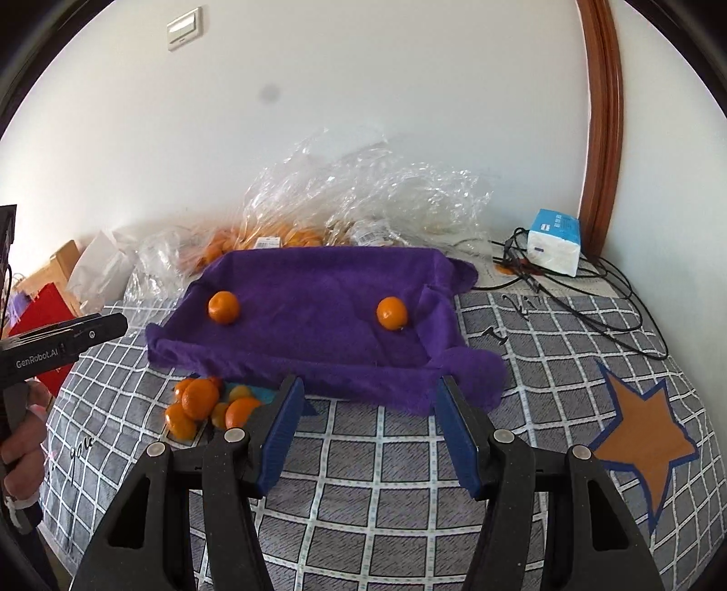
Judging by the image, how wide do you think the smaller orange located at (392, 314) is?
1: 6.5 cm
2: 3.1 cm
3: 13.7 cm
2

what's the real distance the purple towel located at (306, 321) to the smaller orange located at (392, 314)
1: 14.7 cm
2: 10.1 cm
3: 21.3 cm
2

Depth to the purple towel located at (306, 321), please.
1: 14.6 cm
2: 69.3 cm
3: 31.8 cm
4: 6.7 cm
3

